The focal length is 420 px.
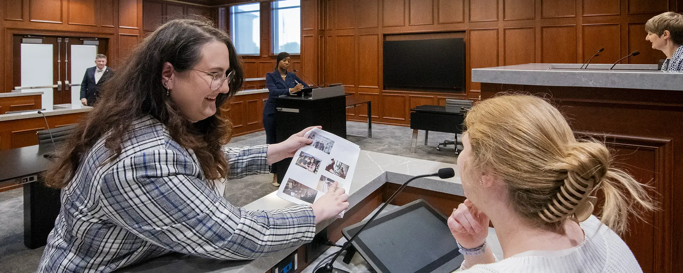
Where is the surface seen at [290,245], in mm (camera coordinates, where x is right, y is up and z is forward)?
(-122, -261, 1002)

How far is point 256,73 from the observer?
1036 centimetres

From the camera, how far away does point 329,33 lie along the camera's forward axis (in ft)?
30.6

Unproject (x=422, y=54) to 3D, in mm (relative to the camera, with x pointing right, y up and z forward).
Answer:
(1605, 1622, 8242)

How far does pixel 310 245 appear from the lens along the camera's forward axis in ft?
4.19

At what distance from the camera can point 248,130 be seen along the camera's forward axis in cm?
773

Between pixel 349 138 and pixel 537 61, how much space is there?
11.9 ft

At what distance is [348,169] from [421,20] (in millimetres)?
7532

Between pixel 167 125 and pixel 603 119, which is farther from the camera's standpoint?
pixel 603 119

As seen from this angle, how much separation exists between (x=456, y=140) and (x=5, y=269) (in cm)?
522

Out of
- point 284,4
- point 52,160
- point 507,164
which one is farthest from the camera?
point 284,4

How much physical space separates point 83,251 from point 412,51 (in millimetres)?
7938

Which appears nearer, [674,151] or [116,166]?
[116,166]

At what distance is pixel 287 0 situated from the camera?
380 inches

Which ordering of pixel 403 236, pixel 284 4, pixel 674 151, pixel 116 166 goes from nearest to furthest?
pixel 116 166
pixel 403 236
pixel 674 151
pixel 284 4

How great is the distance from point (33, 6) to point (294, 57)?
4.94 m

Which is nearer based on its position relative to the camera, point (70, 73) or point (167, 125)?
point (167, 125)

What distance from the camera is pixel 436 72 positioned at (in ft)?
26.8

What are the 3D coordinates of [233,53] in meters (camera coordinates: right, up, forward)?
(-0.30, 0.23, 1.15)

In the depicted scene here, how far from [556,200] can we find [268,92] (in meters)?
7.67

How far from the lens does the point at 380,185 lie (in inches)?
66.1

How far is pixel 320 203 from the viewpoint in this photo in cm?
112

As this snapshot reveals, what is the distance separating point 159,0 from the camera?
30.6 ft
